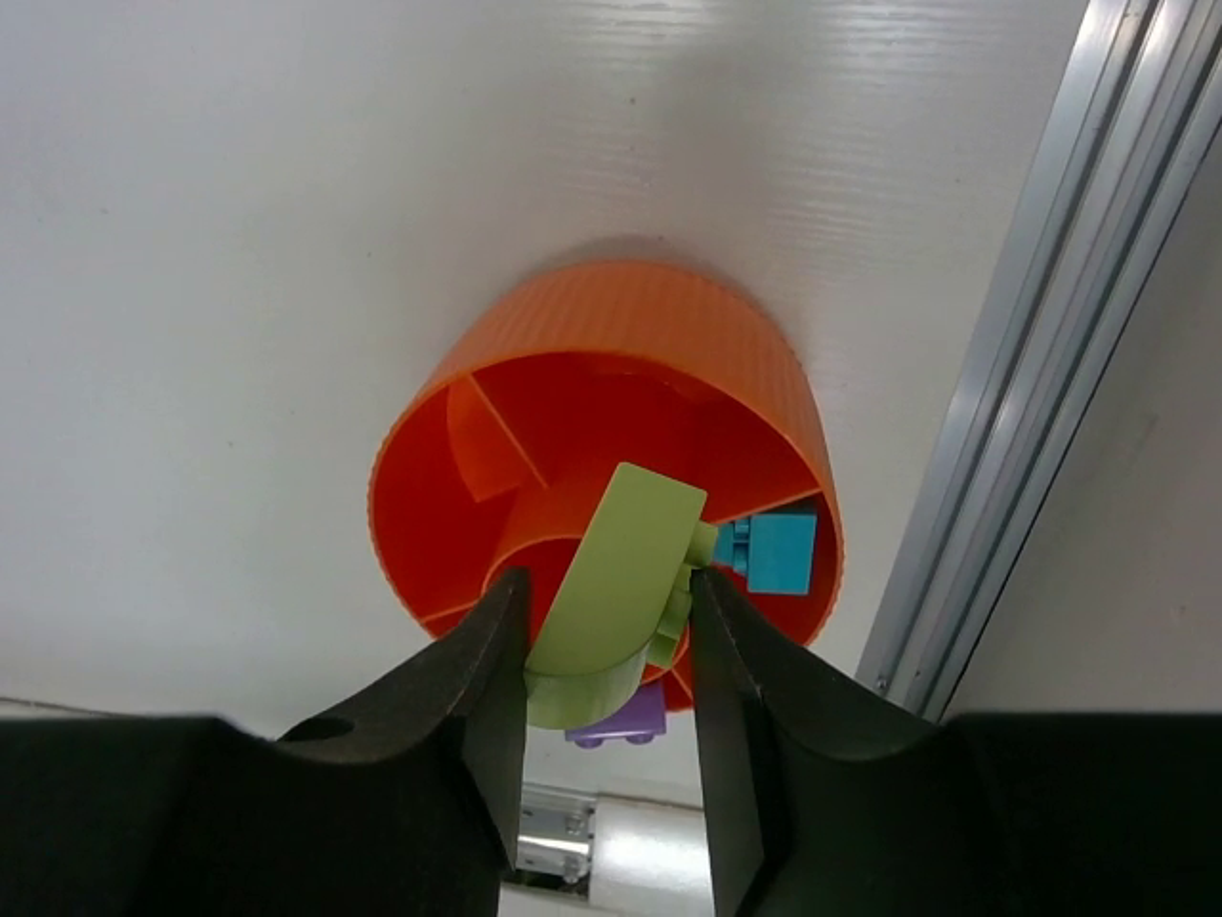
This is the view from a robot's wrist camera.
1. compared to the lime green lego at (617,619), is the purple lego at (638,721) closer to or farther from the camera?
farther
2. Looking at the picture, is the round orange tub at (527,381) down or up from the purple lego at (638,721)? Just say which.
up
3. Using the lime green lego at (617,619) as the baseline, is the round orange tub at (527,381) closer to the camera or farther from it?
farther
